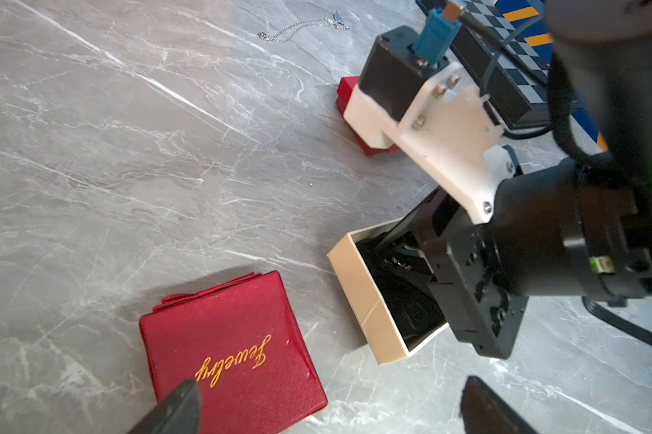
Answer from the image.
Question: What's the sideways correction so the jaws line up with the open cream box at <367, 293>? Answer in a sentence.
Answer: The left/right gap between the gripper fingers and the open cream box at <367, 293> measures 0.024 metres right.

Question: What forward distance along the gripper's axis separates the fingertips from the open cream box at <367, 293>? Answer in a sentence.
Answer: The forward distance from the fingertips along the approach axis to the open cream box at <367, 293> is 0.109 metres.

Question: Tell me the gap between the fingertips and the red lid at <232, 354>. Reply in plain English.
Answer: Straight-line range from the fingertips to the red lid at <232, 354>: 0.105 metres.

